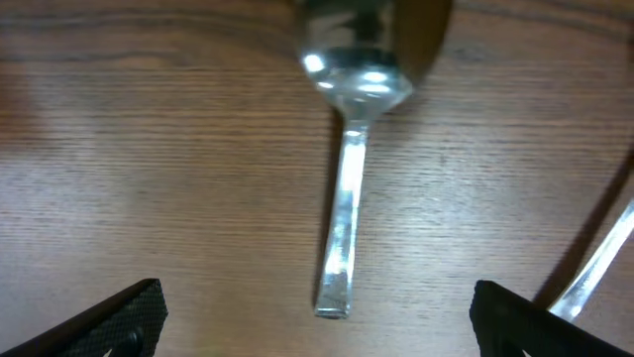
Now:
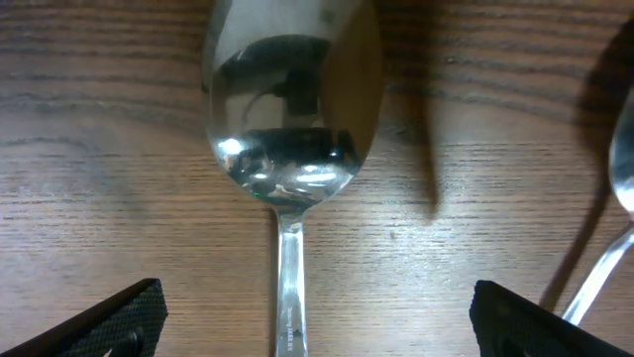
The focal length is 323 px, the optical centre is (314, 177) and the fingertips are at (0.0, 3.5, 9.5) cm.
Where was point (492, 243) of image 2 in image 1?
[536, 170]
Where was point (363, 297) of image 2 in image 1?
[407, 223]
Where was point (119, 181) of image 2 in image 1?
[199, 96]
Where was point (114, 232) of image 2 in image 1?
[188, 148]
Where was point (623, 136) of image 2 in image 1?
out of view
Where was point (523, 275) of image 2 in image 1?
[563, 206]
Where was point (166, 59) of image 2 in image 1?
out of view
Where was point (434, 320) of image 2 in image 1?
[472, 251]
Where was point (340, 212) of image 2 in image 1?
[396, 133]
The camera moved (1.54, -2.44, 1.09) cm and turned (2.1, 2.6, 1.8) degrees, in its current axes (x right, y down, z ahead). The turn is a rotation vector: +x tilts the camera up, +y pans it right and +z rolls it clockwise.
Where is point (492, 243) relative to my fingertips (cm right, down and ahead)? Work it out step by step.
Same point in image 1: (536, 170)
Lens distortion: small
Corrected for the turn = (536, 170) rotated by (-2.1, -2.6, -1.8) degrees = (515, 175)
Parallax in y = 175 - 243 = -68 px
Pixels from centre = 175 - 177 = -2 px
Depth = (focal length × move down - pixels from centre × move ahead) / parallax = (323 × (-2.44) - (-2) × 1.09) / (-68) = (-788.12 - (-2.18)) / (-68) = -785.94 / (-68) = 11.6 cm
Right of the camera = (x - centre x) × depth / focal length = (492 - 314) × 11.6 / 323 = 6.4 cm
Down from the camera = (y - centre y) × depth / focal length = (243 - 177) × 11.6 / 323 = 2.4 cm
Offset = (right, down, depth) - fingertips = (6.4, 2.4, 11.6) - (0.0, 3.5, 9.5) = (6.4, -1.1, 2.1) cm
Between the fingers? no
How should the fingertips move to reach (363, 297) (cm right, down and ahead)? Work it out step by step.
Same point in image 1: (407, 223)
Lens distortion: small
Corrected for the turn = (407, 223) rotated by (-2.1, -2.6, -1.8) degrees = (393, 232)
Parallax in y = 232 - 297 = -65 px
Pixels from centre = 232 - 177 = 55 px
Depth = (focal length × move down - pixels from centre × move ahead) / parallax = (323 × (-2.44) - 55 × 1.09) / (-65) = (-788.12 - 59.95) / (-65) = -848.07 / (-65) = 13.0 cm
Right of the camera = (x - centre x) × depth / focal length = (363 - 314) × 13.0 / 323 = 2.0 cm
Down from the camera = (y - centre y) × depth / focal length = (297 - 177) × 13.0 / 323 = 4.8 cm
Offset = (right, down, depth) - fingertips = (2.0, 4.8, 13.0) - (0.0, 3.5, 9.5) = (2.0, 1.3, 3.5) cm
Between the fingers? no
